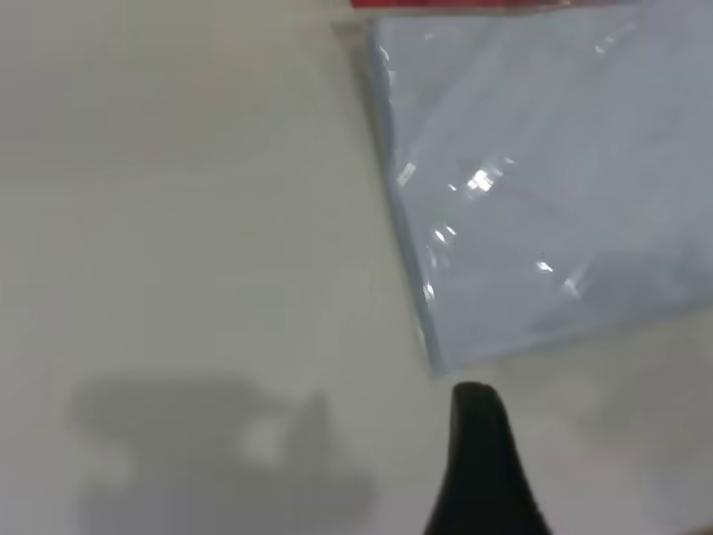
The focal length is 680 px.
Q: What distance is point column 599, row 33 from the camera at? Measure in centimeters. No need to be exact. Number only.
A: 48
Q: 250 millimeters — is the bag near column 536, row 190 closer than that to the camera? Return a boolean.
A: false
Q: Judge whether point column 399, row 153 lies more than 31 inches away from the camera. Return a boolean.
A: false
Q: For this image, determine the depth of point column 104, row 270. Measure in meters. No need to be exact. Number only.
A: 0.39
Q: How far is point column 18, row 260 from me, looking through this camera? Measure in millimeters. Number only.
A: 378
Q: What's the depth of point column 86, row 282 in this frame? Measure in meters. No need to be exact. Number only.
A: 0.38
